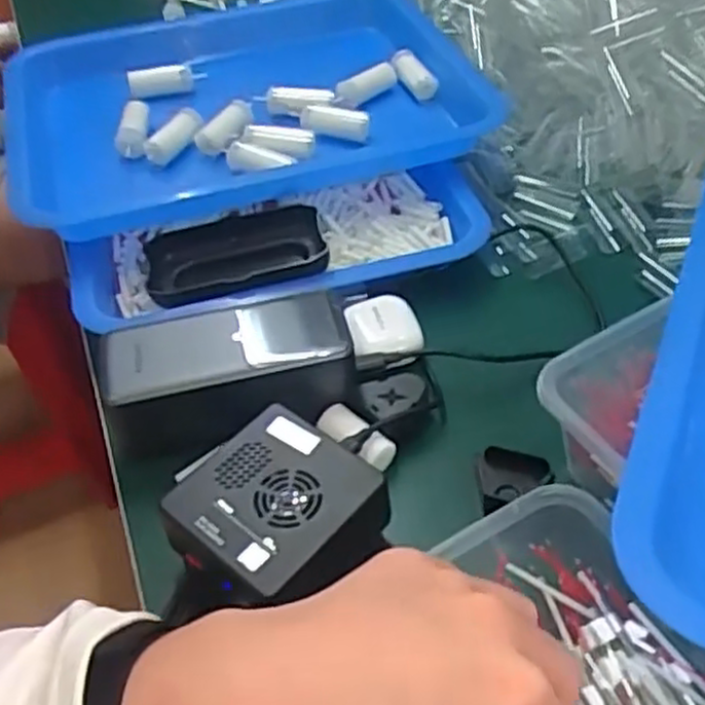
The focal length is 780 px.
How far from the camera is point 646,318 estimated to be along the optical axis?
0.383 m

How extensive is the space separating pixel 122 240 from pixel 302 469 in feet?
0.836

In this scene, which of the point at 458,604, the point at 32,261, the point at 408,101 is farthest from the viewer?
the point at 32,261

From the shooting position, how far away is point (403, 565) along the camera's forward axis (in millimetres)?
252

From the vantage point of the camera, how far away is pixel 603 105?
55.8 centimetres

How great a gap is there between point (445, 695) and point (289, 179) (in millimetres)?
354

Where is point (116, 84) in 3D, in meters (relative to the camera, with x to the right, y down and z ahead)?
(-0.186, -0.212, 0.620)

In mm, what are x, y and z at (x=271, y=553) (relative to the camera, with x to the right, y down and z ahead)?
(-33, 83, 326)

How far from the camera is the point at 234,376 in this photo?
395mm

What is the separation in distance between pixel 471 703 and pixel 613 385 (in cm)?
21.2

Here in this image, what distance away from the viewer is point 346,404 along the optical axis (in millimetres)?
418

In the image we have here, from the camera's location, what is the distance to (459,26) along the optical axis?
0.660m

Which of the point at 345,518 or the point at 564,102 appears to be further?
the point at 564,102

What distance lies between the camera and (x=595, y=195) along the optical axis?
1.771ft

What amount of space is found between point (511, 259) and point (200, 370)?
0.225 meters

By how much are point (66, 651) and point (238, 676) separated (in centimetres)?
5.9

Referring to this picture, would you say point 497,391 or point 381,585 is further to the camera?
point 497,391

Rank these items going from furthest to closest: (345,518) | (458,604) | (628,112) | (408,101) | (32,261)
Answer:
(32,261), (408,101), (628,112), (345,518), (458,604)

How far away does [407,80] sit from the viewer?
59.2 cm

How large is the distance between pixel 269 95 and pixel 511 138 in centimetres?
18.1

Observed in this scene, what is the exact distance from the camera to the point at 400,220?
52.7 centimetres

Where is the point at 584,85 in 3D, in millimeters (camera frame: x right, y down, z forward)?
(171, -197, 572)

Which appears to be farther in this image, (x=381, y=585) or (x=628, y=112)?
(x=628, y=112)
